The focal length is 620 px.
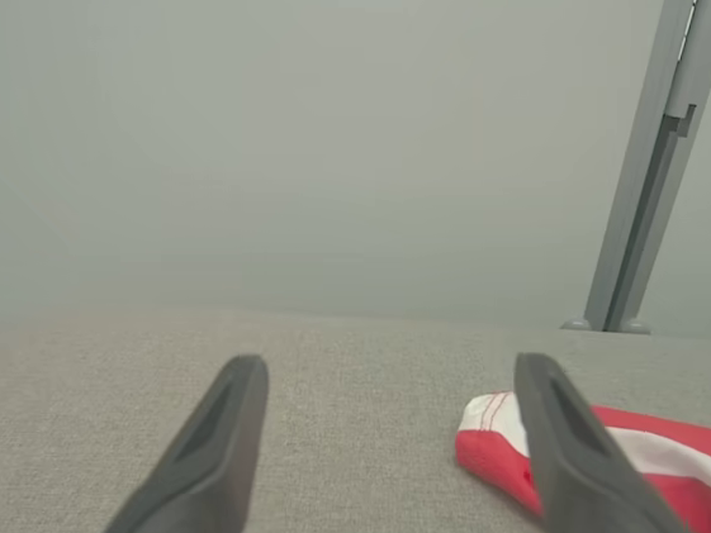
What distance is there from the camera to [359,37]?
650 millimetres

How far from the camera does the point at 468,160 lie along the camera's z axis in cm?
69.4

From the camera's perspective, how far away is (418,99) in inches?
26.45

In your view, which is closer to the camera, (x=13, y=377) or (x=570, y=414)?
(x=570, y=414)

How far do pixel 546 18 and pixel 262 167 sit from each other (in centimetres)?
33.8

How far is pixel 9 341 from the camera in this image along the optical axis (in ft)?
1.387

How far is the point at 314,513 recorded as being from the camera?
0.874 feet

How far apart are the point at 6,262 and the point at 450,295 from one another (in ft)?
1.793

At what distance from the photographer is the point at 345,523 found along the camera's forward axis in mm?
261

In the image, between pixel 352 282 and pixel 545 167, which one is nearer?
pixel 545 167

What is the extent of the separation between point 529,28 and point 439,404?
0.447 m

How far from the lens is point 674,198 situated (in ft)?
2.311

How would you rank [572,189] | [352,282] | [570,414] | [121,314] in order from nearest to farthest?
[570,414] < [121,314] < [572,189] < [352,282]

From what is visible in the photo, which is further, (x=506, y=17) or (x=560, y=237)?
(x=560, y=237)

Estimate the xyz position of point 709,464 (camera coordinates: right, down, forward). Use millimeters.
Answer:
(132, 74, 225)

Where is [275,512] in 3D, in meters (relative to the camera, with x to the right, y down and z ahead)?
(-0.034, 0.104, 0.266)

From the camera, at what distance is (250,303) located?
31.23 inches

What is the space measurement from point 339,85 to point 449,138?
130 mm

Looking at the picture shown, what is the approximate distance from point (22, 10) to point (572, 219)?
2.053 feet

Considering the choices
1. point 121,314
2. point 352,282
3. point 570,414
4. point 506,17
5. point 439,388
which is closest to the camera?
point 570,414

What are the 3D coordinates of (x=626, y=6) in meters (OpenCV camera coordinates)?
(0.269, -0.259, 0.616)

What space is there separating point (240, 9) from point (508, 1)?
0.269 meters

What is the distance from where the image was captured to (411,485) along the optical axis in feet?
0.926
